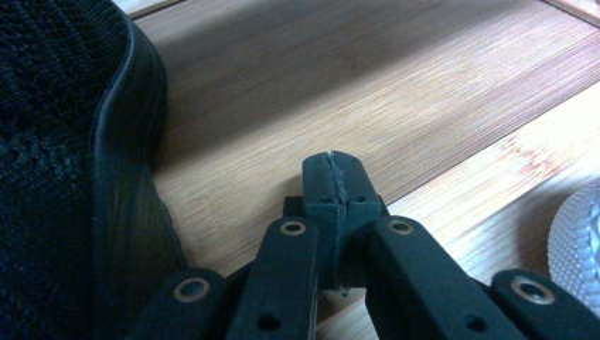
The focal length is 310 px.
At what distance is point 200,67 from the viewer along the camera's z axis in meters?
0.17

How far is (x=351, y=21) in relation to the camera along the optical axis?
17.2cm

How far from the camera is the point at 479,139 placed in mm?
123

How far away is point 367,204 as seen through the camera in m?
0.07

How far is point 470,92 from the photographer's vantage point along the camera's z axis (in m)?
0.14

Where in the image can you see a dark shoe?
(67, 157)

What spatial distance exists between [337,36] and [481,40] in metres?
0.07

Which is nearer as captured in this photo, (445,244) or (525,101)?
(445,244)

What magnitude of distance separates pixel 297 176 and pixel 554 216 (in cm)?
9.2

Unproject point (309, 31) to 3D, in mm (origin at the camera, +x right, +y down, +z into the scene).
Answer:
(5, -78, 172)

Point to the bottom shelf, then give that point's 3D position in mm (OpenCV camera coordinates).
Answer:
(354, 78), at (26, -45, 149)

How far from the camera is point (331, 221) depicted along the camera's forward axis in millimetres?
76

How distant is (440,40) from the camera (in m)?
0.16

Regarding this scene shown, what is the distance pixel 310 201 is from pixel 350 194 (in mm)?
10

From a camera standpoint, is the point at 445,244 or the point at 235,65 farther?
the point at 235,65

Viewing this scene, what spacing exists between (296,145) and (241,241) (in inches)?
1.82

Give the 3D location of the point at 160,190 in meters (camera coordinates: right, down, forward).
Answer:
(-0.057, 0.008, 0.126)

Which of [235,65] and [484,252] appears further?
[235,65]

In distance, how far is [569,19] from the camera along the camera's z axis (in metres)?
0.15
